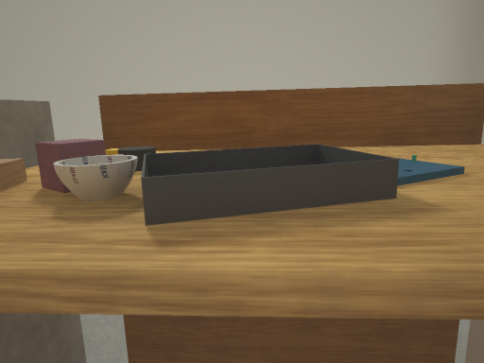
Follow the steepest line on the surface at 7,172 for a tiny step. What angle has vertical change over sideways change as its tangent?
around 90 degrees
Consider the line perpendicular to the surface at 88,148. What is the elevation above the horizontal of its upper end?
around 0 degrees
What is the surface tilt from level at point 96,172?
around 77 degrees
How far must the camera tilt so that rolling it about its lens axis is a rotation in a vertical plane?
around 12 degrees
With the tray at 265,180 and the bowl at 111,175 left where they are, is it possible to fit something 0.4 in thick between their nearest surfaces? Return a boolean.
false
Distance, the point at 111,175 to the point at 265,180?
around 6.3 in
